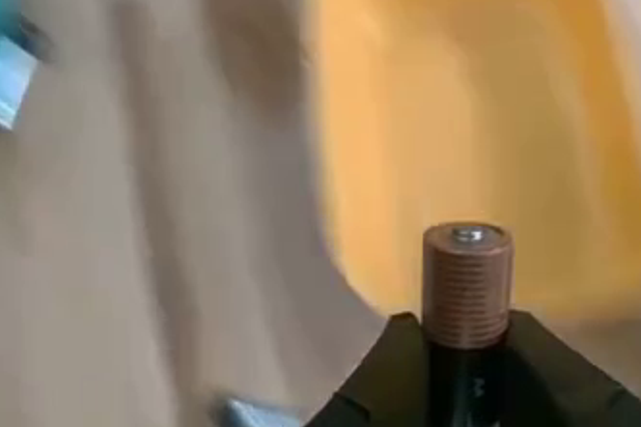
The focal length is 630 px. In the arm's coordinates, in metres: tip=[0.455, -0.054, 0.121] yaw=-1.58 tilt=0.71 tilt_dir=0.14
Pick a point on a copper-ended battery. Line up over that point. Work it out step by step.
Copper-ended battery: pixel (466, 250)
Where the gripper would land: (461, 344)
Gap right in the image ≈ 0.002 m
Gap up in the image ≈ 0.009 m
Image right, in the arm's axes = (cos(yaw), sin(yaw)) = (cos(-1.58), sin(-1.58)) = (-0.009, -1.000)
Image up, in the arm's axes = (-sin(yaw), cos(yaw)) = (1.000, -0.009)
Move = gap right * image right + gap up * image up = 0.002 * (-0.009, -1.000) + 0.009 * (1.000, -0.009) = (0.009, -0.002) m
New position = tip + move = (0.455, -0.054) + (0.009, -0.002) = (0.464, -0.056) m
Length of the move = sqrt(0.009^2 + (-0.002)^2) = 0.009 m
Already lined up (within 0.02 m)? 0.009 < 0.02, so yes
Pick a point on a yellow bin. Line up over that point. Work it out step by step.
Yellow bin: pixel (475, 116)
Where the gripper would land: (461, 344)
Gap right in the image ≈ 0.005 m
Gap up in the image ≈ 0.113 m
Image right, in the arm's axes = (cos(yaw), sin(yaw)) = (cos(-1.58), sin(-1.58)) = (-0.009, -1.000)
Image up, in the arm's axes = (-sin(yaw), cos(yaw)) = (1.000, -0.009)
Move = gap right * image right + gap up * image up = 0.005 * (-0.009, -1.000) + 0.113 * (1.000, -0.009) = (0.113, -0.006) m
New position = tip + move = (0.455, -0.054) + (0.113, -0.006) = (0.568, -0.060) m
Length of the move = sqrt(0.113^2 + (-0.006)^2) = 0.113 m
Already lined up (within 0.02 m)? 0.113 >= 0.02, so no
